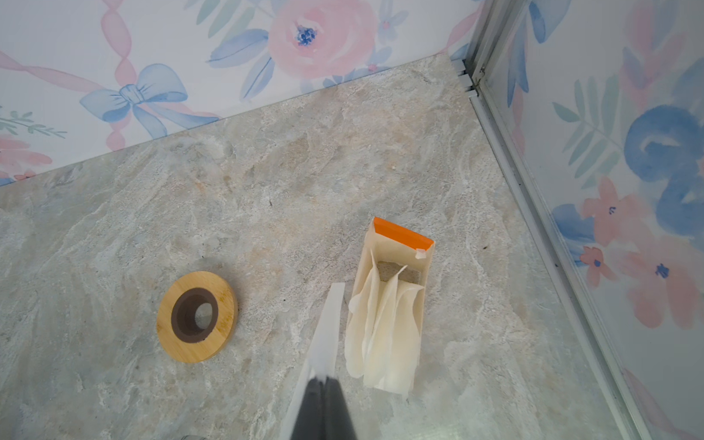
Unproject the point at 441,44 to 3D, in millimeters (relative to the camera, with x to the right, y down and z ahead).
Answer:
(130, -244, 455)

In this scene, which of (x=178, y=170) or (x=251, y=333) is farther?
(x=178, y=170)

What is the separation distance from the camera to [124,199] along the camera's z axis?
1.354ft

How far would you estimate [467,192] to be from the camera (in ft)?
1.29

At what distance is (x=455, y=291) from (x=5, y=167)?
2.313ft

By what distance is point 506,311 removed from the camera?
0.34 meters

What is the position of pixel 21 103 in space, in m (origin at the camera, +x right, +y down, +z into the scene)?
(-0.438, -0.146, 0.343)

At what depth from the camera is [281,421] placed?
31.3 cm

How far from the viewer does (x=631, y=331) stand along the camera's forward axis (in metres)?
0.34

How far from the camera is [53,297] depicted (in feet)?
1.20

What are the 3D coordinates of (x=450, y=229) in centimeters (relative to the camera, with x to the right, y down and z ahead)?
(12.1, 1.3, 37.8)

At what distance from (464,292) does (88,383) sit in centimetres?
48.3

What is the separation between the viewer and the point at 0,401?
324 millimetres

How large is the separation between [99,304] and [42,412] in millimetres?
135

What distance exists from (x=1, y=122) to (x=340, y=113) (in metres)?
0.47

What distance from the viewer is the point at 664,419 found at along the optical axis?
0.32 m

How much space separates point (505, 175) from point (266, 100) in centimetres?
36.2

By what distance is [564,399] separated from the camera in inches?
12.36

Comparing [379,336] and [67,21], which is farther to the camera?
[67,21]

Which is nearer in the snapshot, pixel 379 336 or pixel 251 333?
pixel 379 336

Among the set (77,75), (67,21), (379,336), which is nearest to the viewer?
(379,336)

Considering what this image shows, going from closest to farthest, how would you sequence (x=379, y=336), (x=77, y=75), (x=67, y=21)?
1. (x=379, y=336)
2. (x=67, y=21)
3. (x=77, y=75)

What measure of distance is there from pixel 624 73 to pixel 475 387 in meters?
0.32
